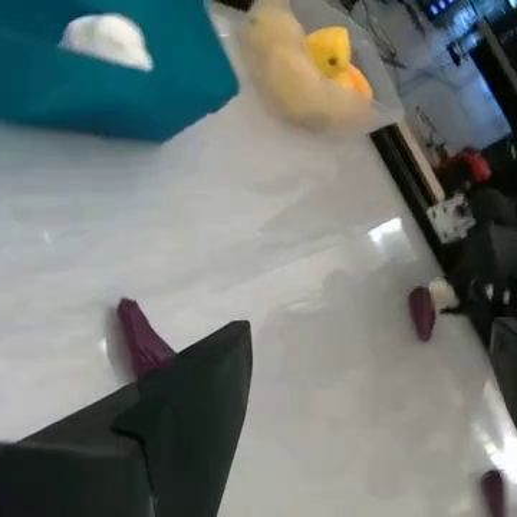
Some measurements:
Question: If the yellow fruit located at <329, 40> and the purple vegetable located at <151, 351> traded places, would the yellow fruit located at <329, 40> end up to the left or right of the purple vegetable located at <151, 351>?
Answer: left

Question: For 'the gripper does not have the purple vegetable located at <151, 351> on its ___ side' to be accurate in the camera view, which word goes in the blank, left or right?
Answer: right

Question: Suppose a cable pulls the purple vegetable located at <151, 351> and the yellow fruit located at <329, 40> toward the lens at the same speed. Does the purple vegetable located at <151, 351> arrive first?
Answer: yes

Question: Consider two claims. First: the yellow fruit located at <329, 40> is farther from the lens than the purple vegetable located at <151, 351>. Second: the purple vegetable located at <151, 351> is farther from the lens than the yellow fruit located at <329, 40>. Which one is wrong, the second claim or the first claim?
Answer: the second claim

